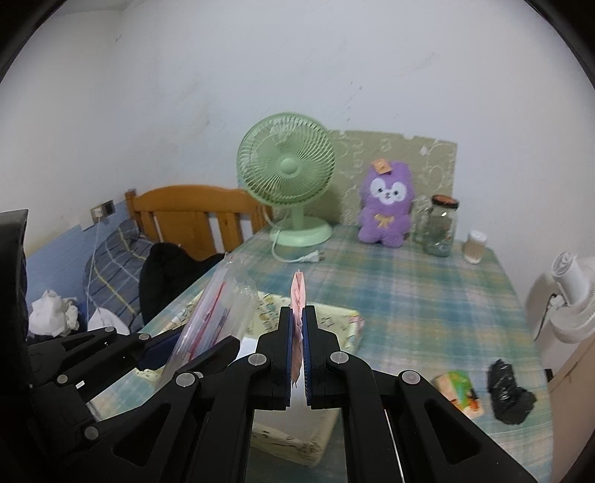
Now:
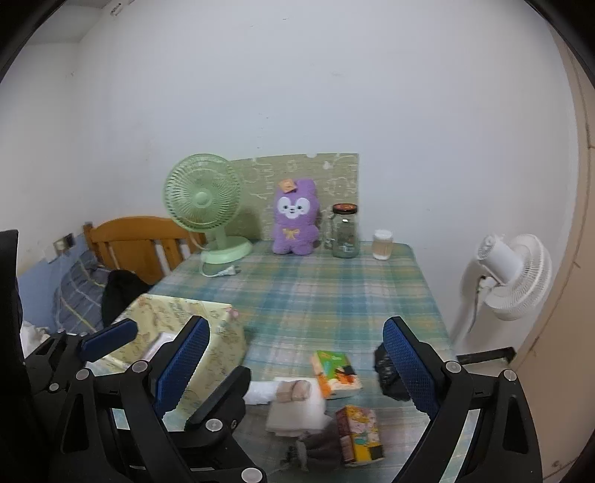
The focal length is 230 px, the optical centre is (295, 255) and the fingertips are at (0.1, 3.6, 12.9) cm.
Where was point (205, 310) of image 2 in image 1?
[317, 316]
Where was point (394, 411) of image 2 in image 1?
[503, 436]
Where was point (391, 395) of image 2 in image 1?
[504, 419]
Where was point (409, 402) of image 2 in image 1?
[516, 426]
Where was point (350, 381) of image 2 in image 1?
[477, 406]
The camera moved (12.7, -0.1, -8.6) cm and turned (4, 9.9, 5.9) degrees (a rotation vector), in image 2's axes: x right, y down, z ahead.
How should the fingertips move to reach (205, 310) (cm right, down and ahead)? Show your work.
Same point in image 1: (317, 316)
Lens distortion: too large to triangulate
Estimated depth ≈ 33.5 cm
Right of the camera ≈ -14.2 cm
Down from the camera ≈ 8.7 cm
From the fingertips = (right, down, depth) − fingertips = (-14.2, 8.7, 33.5) − (0.1, 3.6, 12.9) = (-14.3, 5.1, 20.6) cm
Is that point where the fingertips would close? no
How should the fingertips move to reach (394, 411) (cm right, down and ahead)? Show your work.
Same point in image 1: (503, 436)
Lens distortion: too large to triangulate
Estimated depth ≈ 23.5 cm
Right of the camera ≈ 13.4 cm
Down from the camera ≈ 21.0 cm
From the fingertips = (right, down, depth) − fingertips = (13.4, 21.0, 23.5) − (0.1, 3.6, 12.9) = (13.3, 17.4, 10.6) cm
Is that point where the fingertips would close? no
